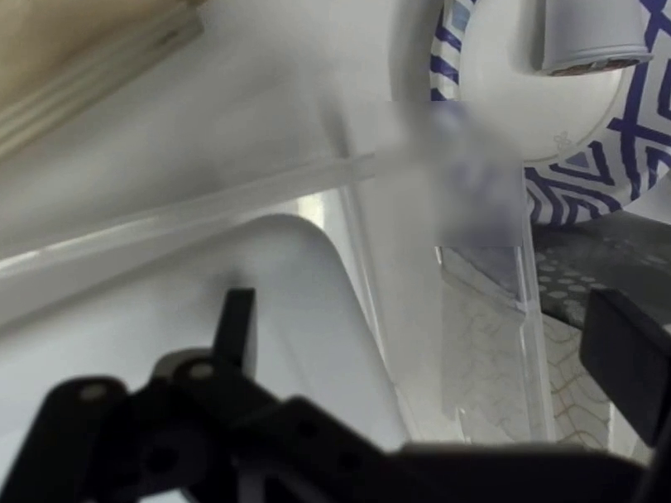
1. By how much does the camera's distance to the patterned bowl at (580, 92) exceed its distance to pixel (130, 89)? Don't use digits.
sixty-five millimetres
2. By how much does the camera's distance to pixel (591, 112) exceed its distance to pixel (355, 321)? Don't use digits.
one hundred fifty-three millimetres
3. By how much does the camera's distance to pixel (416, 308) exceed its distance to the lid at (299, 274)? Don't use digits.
one hundred sixty-five millimetres
